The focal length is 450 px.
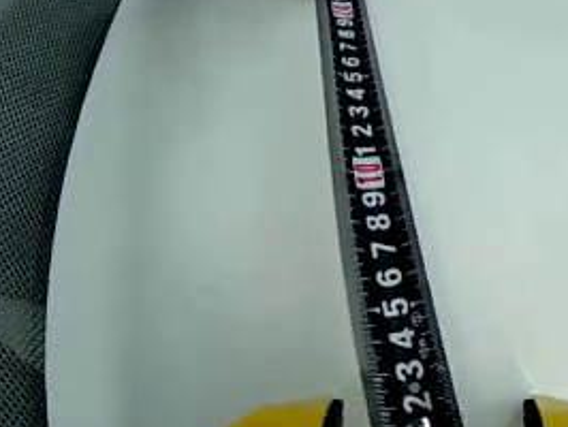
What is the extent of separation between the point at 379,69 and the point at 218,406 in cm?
14.6

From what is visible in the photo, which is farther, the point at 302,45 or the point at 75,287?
the point at 302,45

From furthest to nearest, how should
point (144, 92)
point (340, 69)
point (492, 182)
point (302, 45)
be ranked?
point (144, 92), point (302, 45), point (340, 69), point (492, 182)

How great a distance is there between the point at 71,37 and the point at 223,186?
0.209 meters

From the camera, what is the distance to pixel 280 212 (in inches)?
6.92

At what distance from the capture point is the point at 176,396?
157mm

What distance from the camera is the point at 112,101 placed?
0.246m

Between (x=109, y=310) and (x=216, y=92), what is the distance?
0.372ft

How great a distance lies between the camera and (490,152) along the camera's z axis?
0.519 ft

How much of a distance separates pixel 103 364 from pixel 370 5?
0.698 feet

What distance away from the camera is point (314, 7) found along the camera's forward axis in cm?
23.0

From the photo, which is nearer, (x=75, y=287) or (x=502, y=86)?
(x=502, y=86)

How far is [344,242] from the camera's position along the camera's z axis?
156 millimetres

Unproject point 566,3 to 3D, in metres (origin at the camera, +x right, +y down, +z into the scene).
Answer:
(0.139, -0.110, 0.181)

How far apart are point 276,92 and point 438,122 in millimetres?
77

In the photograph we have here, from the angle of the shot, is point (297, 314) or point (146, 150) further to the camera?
point (146, 150)

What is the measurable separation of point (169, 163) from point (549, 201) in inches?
6.43

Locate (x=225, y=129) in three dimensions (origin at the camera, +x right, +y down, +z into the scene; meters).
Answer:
(-0.028, -0.038, 0.206)

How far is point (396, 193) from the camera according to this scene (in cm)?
15.0

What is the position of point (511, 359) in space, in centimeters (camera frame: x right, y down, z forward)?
(6.9, 4.8, 12.4)

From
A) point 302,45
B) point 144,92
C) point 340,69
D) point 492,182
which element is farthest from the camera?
point 144,92

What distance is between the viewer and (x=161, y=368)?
163mm

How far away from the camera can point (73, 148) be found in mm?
240
